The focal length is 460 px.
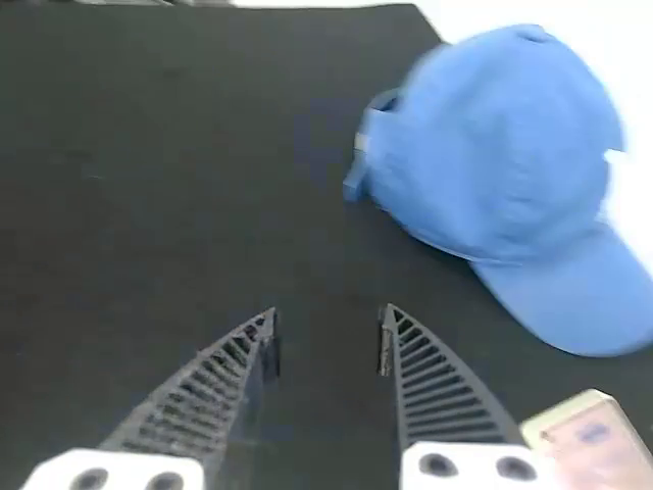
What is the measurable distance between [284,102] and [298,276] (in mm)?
159

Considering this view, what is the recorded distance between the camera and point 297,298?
0.920ft

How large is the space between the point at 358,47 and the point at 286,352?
30.3 centimetres

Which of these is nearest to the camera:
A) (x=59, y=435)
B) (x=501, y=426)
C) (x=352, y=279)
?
(x=501, y=426)

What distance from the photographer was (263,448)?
0.757ft

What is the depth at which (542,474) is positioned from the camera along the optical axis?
0.077 meters

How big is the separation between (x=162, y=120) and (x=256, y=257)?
13.1 cm

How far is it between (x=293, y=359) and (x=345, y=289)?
2.26 inches

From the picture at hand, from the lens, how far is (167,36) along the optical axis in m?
0.388

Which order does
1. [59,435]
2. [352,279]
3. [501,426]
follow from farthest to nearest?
[352,279], [59,435], [501,426]

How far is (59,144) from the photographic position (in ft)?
0.992

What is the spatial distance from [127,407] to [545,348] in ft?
0.821

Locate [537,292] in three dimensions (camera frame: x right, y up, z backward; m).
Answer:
(0.137, -0.032, -0.311)

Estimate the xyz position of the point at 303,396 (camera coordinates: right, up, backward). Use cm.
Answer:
(-1.7, -8.2, -24.9)

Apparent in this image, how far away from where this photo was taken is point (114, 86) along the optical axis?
342 millimetres

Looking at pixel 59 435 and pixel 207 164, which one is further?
pixel 207 164

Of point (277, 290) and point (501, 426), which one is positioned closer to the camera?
point (501, 426)

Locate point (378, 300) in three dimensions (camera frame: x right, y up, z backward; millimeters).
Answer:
(28, -35, -292)

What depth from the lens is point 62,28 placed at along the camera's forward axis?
1.197 ft

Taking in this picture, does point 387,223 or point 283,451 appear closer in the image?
point 283,451

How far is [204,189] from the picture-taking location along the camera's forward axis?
12.12 inches

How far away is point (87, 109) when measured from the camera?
324 mm
